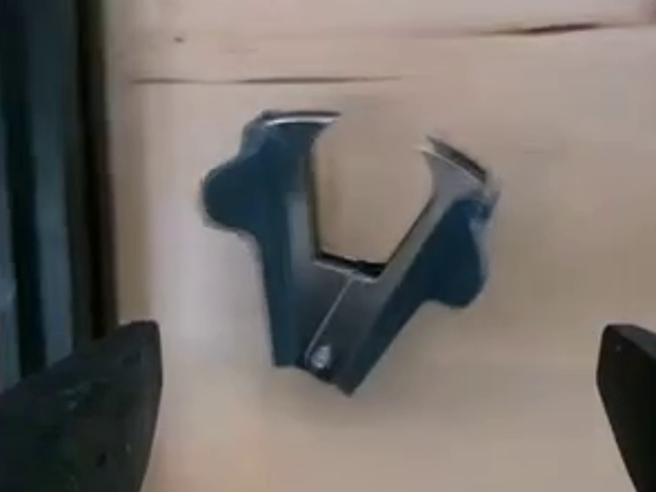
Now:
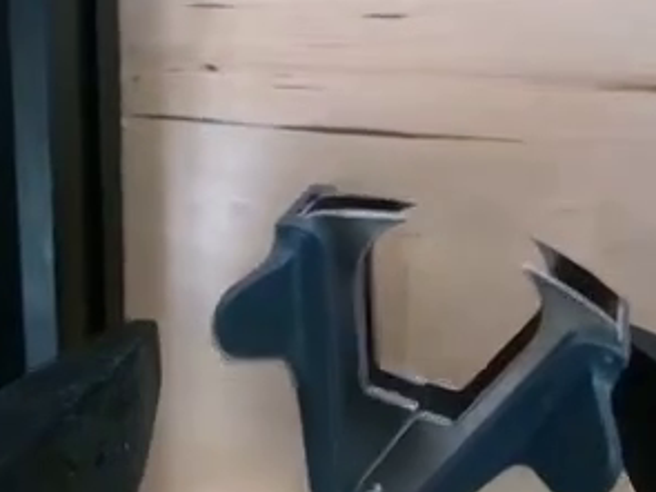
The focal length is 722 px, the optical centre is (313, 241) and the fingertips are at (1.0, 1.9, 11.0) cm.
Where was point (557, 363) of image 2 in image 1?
[446, 219]
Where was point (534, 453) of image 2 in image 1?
[436, 287]
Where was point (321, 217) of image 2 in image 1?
[274, 124]
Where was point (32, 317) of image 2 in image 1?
[47, 242]
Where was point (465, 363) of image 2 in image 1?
[386, 244]
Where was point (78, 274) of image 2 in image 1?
[81, 211]
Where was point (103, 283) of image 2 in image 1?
[98, 216]
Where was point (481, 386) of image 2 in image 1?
[397, 251]
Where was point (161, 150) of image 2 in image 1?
[143, 108]
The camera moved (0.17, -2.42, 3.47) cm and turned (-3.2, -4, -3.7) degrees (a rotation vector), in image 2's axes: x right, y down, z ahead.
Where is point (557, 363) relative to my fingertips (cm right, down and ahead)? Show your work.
Same point in image 1: (446, 219)
Lens distortion: small
With the camera's turn undone = (446, 219) rotated by (3.2, 4, 3.7) degrees = (502, 188)
Disparity in y = 188 - 363 = -175 px
Pixels from centre = 188 - 241 = -53 px
Depth = (focal length * move down - pixels from centre * move ahead) / disparity = (722 * (-2.42) - (-53) * 3.47) / (-175) = (-1747.24 - (-183.91)) / (-175) = -1563.33 / (-175) = 8.9 cm
Right of the camera = (x - centre x) * depth / focal length = (557 - 313) * 8.9 / 722 = 3.0 cm
Down from the camera = (y - centre y) * depth / focal length = (363 - 241) * 8.9 / 722 = 1.5 cm
From the fingertips = (right, down, depth) - fingertips = (3.0, 1.5, 8.9) - (1.0, 1.9, 11.0) = (2.0, -0.4, -2.1) cm
Between the fingers? maybe
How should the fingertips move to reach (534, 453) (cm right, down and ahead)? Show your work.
Same point in image 1: (436, 287)
Lens distortion: small
With the camera's turn undone = (436, 287) rotated by (3.2, 4, 3.7) degrees = (486, 257)
Disparity in y = 257 - 453 = -196 px
Pixels from centre = 257 - 241 = 16 px
Depth = (focal length * move down - pixels from centre * move ahead) / disparity = (722 * (-2.42) - 16 * 3.47) / (-196) = (-1747.24 - 55.52) / (-196) = -1802.76 / (-196) = 9.2 cm
Right of the camera = (x - centre x) * depth / focal length = (534 - 313) * 9.2 / 722 = 2.8 cm
Down from the camera = (y - centre y) * depth / focal length = (453 - 241) * 9.2 / 722 = 2.7 cm
From the fingertips = (right, down, depth) - fingertips = (2.8, 2.7, 9.2) - (1.0, 1.9, 11.0) = (1.8, 0.8, -1.8) cm
Between the fingers? yes
